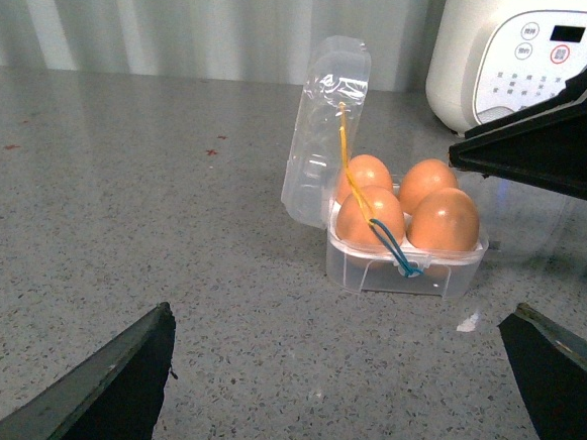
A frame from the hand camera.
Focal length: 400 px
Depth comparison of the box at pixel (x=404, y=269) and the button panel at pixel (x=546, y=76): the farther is the button panel.
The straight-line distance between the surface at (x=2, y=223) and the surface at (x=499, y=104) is 49.2 centimetres.
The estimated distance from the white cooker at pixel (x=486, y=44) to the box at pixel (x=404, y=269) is 32.9 centimetres.
